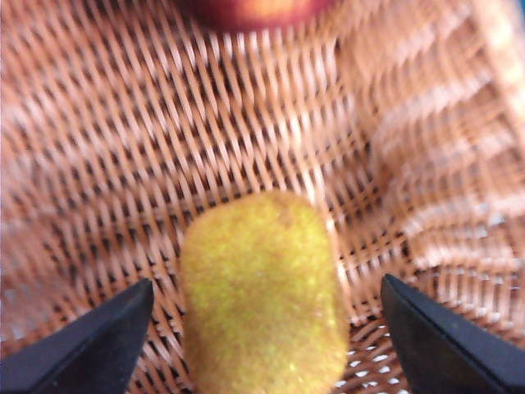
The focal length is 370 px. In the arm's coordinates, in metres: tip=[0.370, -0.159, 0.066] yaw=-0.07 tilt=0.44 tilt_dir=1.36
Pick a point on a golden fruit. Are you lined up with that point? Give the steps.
Golden fruit: at (262, 295)
Going straight down, the gripper lands at: (271, 287)
Offset right in the picture ~ -0.003 m
Offset up in the picture ~ 0.000 m
Picture right, in the arm's axes = (cos(yaw), sin(yaw)) = (cos(-0.07), sin(-0.07)) = (0.998, -0.070)
Picture up, in the arm's axes = (-sin(yaw), cos(yaw)) = (0.070, 0.998)
Move = offset right * picture right + offset up * picture up = -0.003 * (0.998, -0.070) + 0.000 * (0.070, 0.998) = (-0.003, 0.000) m
New position = tip + move = (0.370, -0.159) + (-0.003, 0.000) = (0.367, -0.159) m
Length of the move = sqrt((-0.003)**2 + 0.000**2) = 0.003 m
Lined up (within 0.02 m)? 0.003 < 0.02, so yes
